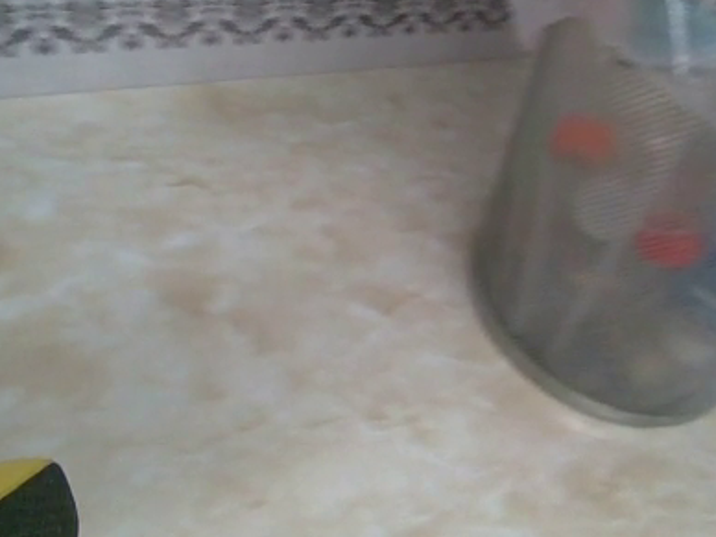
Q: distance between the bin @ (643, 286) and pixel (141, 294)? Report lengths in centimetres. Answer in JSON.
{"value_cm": 29.7}
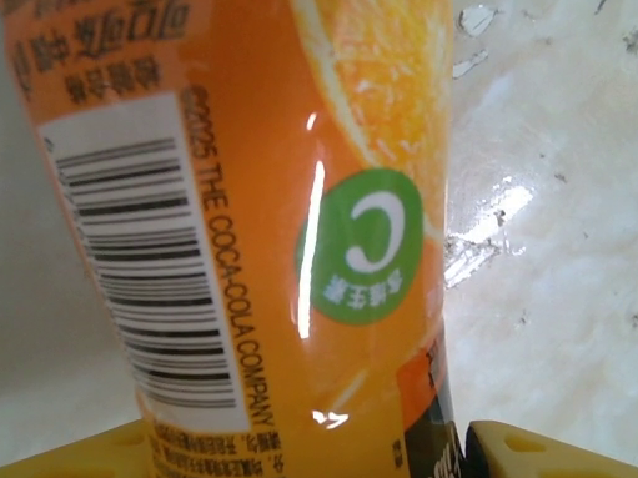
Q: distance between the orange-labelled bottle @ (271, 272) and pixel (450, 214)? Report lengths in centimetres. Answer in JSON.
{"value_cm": 8.4}
